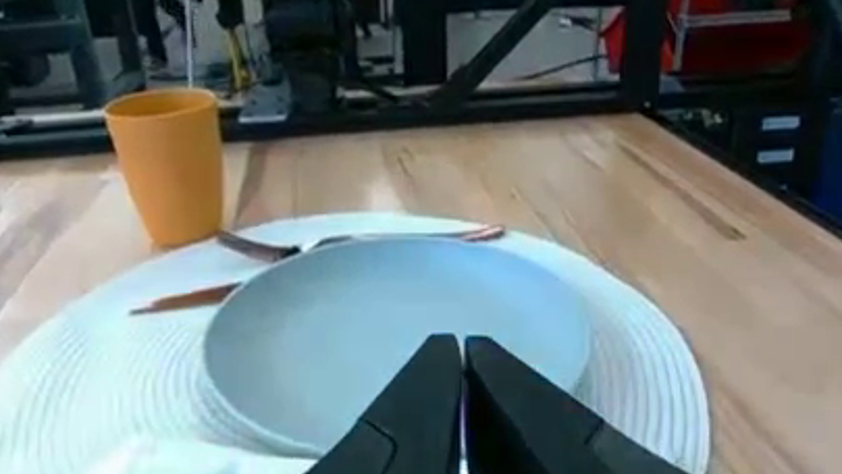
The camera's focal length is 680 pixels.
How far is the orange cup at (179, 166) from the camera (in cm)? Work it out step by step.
Real size ≈ 6.6 cm
Edges: (124, 173), (221, 162)
Size in the image = sqrt((221 - 124)^2 + (173 - 162)^2) = 98 px
Depth = focal length * real size / size in the image = 680 * 6.6 / 98 = 45.8 cm
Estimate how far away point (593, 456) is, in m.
0.066
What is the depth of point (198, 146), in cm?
46.8
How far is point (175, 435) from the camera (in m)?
0.297
